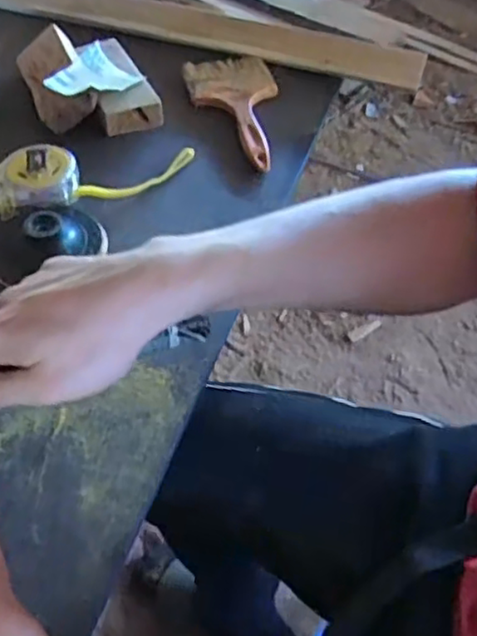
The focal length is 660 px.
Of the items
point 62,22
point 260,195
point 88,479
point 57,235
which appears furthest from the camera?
point 62,22

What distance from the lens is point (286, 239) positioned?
377mm

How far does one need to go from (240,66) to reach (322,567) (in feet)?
1.619

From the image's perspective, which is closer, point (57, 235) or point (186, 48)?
point (57, 235)

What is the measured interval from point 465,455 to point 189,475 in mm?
241

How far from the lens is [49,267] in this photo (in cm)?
39.2

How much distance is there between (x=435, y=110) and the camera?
6.152ft

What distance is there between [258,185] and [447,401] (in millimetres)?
885

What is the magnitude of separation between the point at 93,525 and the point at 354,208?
241 mm

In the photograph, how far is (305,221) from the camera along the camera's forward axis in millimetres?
387

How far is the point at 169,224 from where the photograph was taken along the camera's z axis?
553mm

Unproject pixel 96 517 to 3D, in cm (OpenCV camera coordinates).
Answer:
(-8.3, 11.3, 39.1)

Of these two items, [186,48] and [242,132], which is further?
[186,48]

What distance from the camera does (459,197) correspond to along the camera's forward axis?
0.401 metres

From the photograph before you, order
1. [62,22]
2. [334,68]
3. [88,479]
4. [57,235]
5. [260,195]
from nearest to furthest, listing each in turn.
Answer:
[88,479] → [57,235] → [260,195] → [334,68] → [62,22]

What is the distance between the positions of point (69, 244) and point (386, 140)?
1.502m

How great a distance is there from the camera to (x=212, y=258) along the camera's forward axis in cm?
35.9

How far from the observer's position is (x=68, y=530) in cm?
38.6

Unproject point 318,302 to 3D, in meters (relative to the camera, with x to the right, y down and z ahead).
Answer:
(0.049, -0.012, 0.412)

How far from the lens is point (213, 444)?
2.032ft

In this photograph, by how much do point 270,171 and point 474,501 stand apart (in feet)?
1.059

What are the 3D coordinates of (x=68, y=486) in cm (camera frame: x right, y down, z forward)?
(-10.3, 9.9, 40.4)
